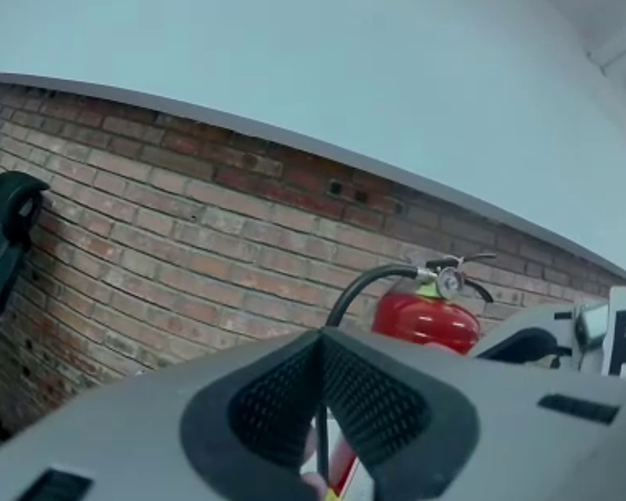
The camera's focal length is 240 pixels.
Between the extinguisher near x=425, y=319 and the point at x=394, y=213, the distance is 477 mm.
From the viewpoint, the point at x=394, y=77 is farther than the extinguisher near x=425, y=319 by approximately 280 mm.
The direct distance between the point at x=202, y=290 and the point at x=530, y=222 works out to 950 mm.
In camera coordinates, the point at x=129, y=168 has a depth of 576 mm.
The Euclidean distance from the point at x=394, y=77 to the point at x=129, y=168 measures 779 mm.
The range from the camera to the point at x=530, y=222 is 592 mm.
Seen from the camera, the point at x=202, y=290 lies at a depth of 606 mm.
